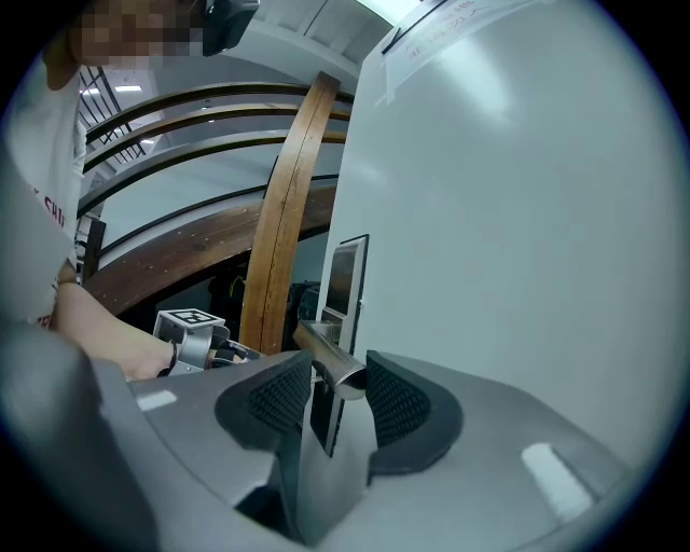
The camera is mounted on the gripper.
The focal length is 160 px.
### Checking: how far is the point at x=432, y=252 from my camera right now? (in centimeters)
14 cm.

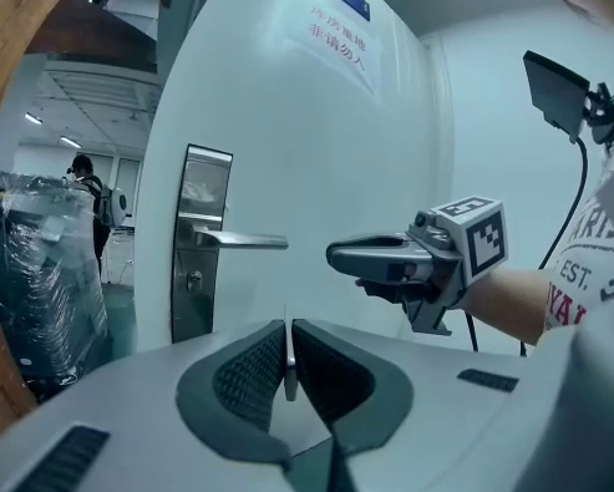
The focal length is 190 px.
### Checking: how far is the point at x=141, y=349 from my camera right now? (in centimeters)
23 cm.

